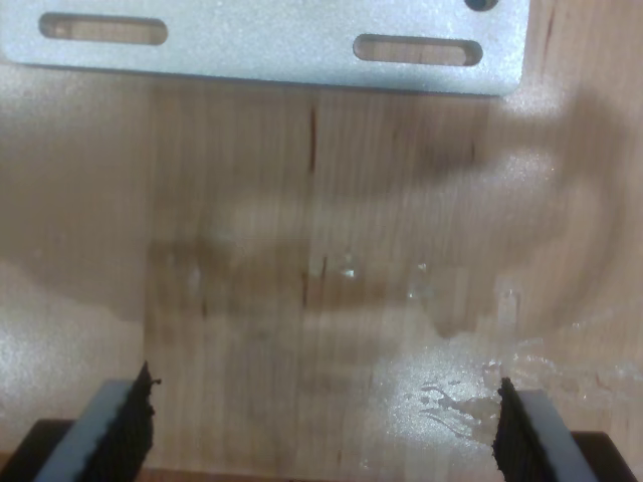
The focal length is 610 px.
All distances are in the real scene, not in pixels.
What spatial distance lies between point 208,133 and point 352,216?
1.74 inches

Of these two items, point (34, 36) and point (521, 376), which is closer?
point (34, 36)

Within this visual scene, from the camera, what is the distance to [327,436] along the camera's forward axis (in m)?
0.18

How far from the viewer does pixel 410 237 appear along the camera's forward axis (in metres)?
0.17

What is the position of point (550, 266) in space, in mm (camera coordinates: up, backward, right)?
(-8, -169, 61)

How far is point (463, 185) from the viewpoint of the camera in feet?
0.54

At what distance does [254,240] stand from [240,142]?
2.7 centimetres

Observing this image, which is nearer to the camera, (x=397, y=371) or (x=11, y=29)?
(x=11, y=29)

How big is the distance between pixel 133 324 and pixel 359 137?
82mm

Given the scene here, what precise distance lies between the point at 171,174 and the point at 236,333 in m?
0.05

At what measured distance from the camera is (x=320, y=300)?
0.562ft

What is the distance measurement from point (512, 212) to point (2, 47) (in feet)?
0.45

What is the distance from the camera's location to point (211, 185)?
0.540 ft

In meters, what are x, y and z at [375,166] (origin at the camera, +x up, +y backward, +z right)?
(0.019, -0.163, 0.012)

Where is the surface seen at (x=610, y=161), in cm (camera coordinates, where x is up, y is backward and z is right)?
(2.1, -16.3, 7.4)

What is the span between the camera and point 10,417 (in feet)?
0.59

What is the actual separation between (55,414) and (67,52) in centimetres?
10.2

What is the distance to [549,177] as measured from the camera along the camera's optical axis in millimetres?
164

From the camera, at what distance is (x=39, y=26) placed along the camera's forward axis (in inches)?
6.04

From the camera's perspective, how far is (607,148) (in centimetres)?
16.3
